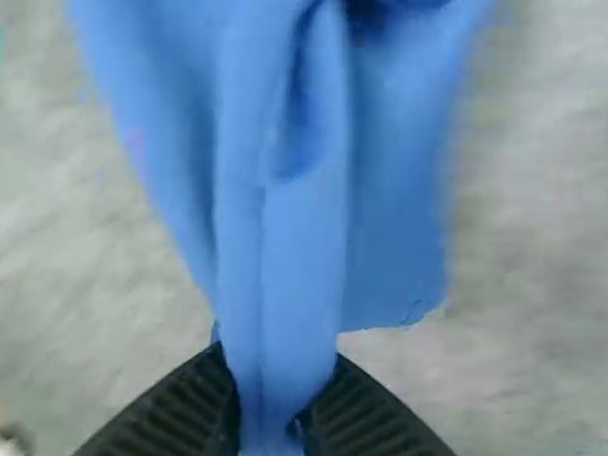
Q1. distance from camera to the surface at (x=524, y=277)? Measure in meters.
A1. 0.232

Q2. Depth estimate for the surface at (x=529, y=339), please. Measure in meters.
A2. 0.242

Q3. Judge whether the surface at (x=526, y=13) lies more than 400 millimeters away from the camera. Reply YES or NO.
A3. NO

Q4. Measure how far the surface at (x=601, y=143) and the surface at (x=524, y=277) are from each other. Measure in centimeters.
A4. 6.0

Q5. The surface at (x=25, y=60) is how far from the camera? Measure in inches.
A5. 7.8

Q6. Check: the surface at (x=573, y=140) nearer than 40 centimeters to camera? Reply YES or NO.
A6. YES

